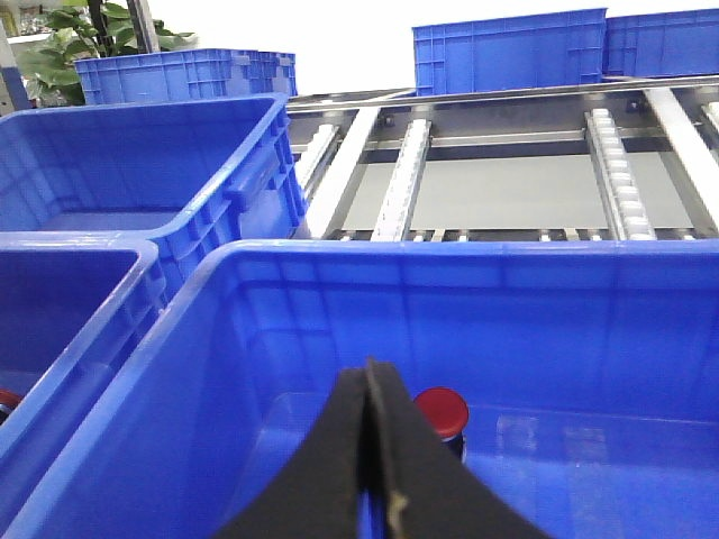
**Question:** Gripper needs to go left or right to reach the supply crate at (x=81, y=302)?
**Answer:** Left.

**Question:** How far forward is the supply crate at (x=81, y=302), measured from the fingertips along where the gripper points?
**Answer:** 34.7 centimetres.

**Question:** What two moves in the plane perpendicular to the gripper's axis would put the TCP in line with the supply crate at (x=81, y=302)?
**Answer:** 24.8 centimetres left, 14.0 centimetres down.

